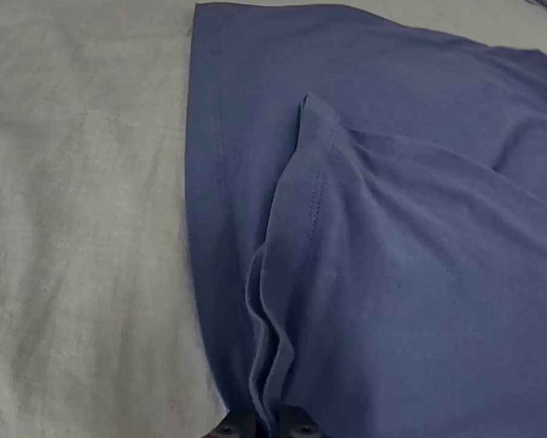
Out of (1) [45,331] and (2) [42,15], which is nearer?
(1) [45,331]

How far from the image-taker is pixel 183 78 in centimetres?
20.9

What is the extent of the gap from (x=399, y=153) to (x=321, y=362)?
4.74 inches

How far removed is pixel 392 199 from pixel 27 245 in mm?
175

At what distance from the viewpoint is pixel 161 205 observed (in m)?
0.152

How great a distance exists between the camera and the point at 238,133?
0.592 feet

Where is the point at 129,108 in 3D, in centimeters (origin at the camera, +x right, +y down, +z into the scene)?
(-8.5, -6.7, 18.8)

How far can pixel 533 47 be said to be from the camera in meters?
0.392

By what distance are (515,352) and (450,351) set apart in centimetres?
4.1

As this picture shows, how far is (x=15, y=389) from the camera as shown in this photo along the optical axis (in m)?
0.097

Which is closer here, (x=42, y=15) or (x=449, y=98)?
(x=449, y=98)

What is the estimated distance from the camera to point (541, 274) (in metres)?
0.152

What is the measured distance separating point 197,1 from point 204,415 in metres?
0.334

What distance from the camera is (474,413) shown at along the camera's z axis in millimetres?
118

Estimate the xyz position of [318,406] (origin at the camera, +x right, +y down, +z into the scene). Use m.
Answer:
(0.017, 0.070, 0.115)

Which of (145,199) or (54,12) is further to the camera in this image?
(54,12)

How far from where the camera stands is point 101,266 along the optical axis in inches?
5.19

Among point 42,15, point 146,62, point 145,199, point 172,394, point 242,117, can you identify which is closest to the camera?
point 172,394

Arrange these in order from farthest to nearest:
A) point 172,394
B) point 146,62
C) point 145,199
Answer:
1. point 146,62
2. point 145,199
3. point 172,394

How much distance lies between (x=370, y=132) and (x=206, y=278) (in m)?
0.122

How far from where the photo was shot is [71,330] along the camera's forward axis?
0.377 feet

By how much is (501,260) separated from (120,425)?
0.190m

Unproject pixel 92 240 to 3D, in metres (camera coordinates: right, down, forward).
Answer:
(-0.080, 0.008, 0.138)
